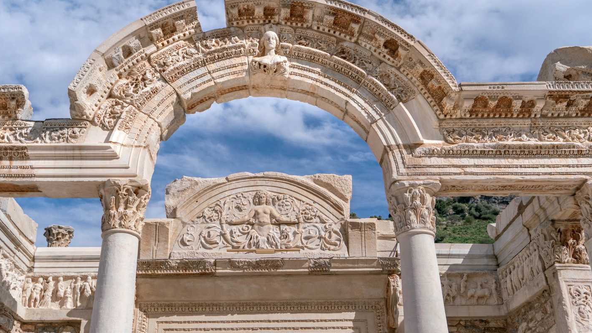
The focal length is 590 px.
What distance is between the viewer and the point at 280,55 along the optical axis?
826 cm

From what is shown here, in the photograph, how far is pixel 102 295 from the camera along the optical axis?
636cm

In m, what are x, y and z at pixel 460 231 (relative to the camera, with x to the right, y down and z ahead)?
(8.20, 3.24, 30.07)

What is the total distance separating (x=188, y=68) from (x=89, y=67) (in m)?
1.32

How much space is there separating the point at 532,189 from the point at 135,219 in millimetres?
4977

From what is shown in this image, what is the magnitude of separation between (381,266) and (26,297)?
5942mm

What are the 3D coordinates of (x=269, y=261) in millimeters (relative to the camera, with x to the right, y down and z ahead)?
(-424, 1540, 9500)

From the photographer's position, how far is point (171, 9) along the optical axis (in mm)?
7809

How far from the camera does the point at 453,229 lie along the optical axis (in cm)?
3057

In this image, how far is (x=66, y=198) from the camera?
737 centimetres

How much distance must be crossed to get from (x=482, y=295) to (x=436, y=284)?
385 centimetres

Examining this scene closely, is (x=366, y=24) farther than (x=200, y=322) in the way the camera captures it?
No

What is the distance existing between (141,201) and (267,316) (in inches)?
151

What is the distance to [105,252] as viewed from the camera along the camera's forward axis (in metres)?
6.65

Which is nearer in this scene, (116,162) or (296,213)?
(116,162)

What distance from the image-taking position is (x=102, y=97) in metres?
7.51

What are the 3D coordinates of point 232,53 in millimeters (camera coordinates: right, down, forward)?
(-887, -1588, 8129)

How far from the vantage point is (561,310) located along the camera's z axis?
26.7 ft

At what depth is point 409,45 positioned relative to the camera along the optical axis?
7896 millimetres

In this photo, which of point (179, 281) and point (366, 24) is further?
point (179, 281)

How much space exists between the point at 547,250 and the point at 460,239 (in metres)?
18.5
